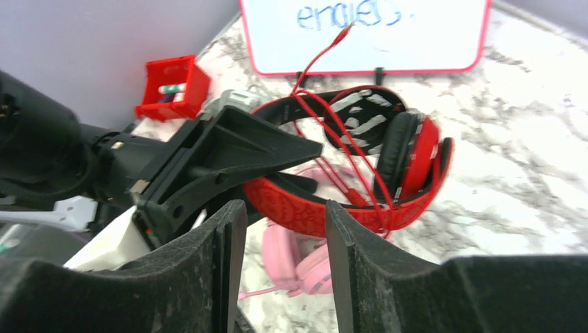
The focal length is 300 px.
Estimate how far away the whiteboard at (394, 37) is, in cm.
53.0
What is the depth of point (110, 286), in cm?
4.4
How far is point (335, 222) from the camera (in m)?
0.111
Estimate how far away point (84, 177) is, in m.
0.206
